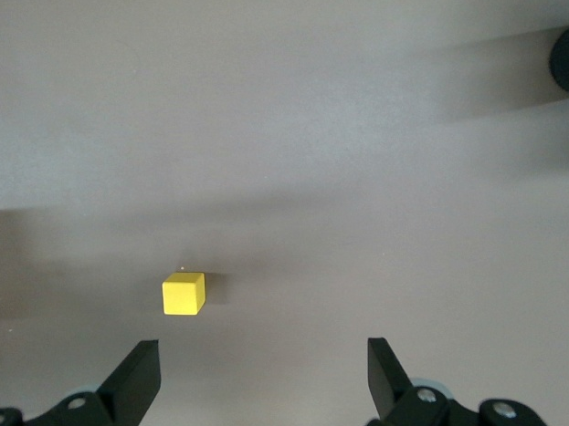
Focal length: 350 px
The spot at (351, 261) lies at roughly 21.2 inches from the camera.
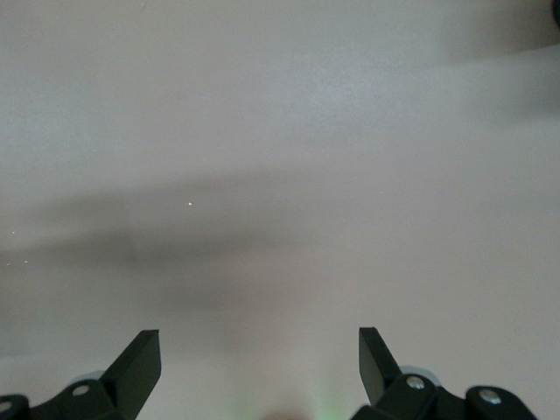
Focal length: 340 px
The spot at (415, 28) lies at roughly 19.0 inches from the camera.
